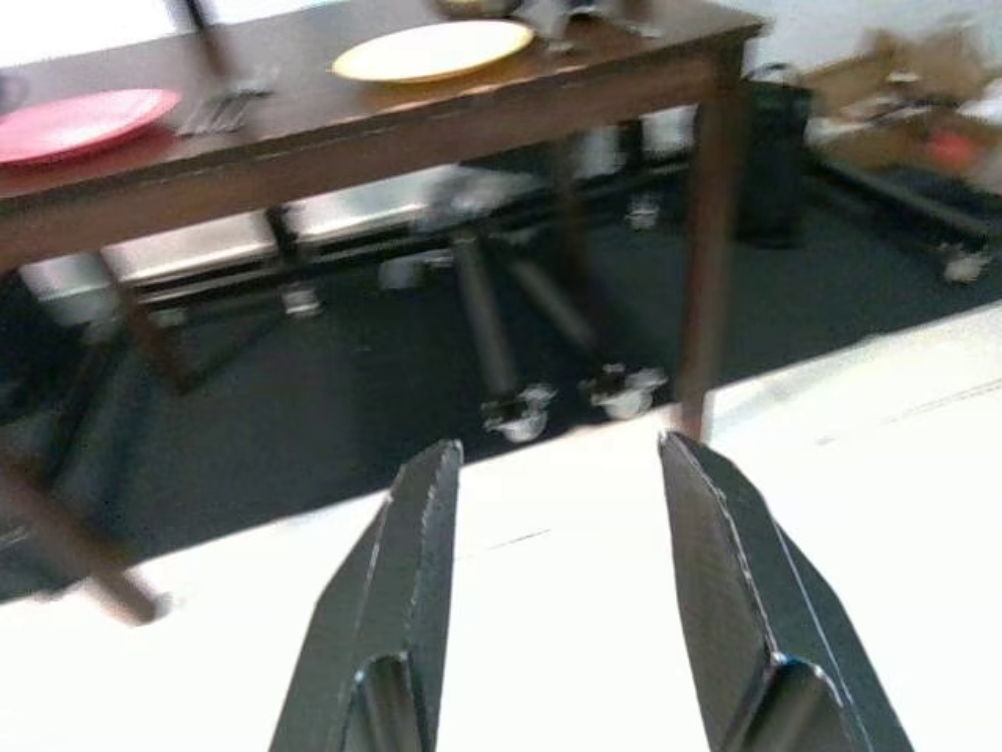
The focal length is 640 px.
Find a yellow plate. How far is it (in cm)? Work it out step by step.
Location: (440, 50)
Opposite edges: (332, 69), (533, 35)
Apparent size = √((533 − 332)² + (69 − 35)²) = 204 px
Actual size ≈ 23.7 cm
Distance = focal length × actual size / apparent size = 640 × 23.7 / 204 = 74.4 cm
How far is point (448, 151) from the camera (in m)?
0.646
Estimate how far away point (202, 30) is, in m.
1.028
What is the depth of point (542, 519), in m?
1.014
